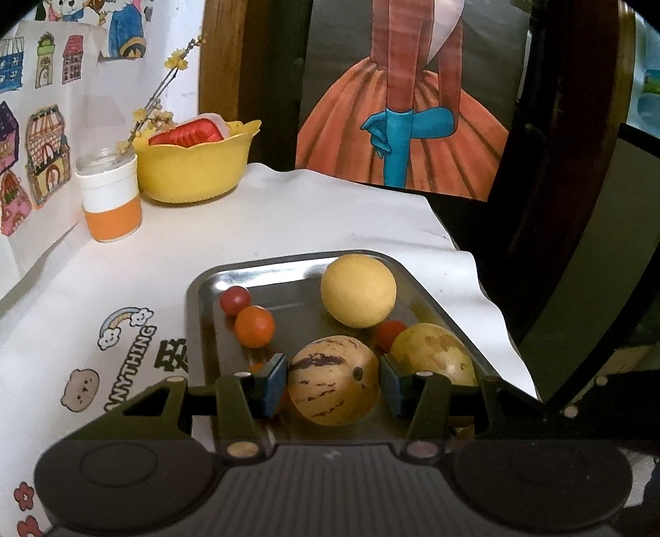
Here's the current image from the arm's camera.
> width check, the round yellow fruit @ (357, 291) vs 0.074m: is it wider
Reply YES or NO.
NO
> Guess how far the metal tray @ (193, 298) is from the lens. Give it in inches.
approximately 9in
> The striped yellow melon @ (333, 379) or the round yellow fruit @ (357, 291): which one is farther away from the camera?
the round yellow fruit
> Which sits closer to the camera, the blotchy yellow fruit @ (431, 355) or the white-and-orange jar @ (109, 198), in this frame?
the blotchy yellow fruit
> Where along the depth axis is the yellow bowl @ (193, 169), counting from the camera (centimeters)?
approximately 34cm
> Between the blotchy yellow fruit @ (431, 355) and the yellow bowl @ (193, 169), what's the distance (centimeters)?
approximately 34cm
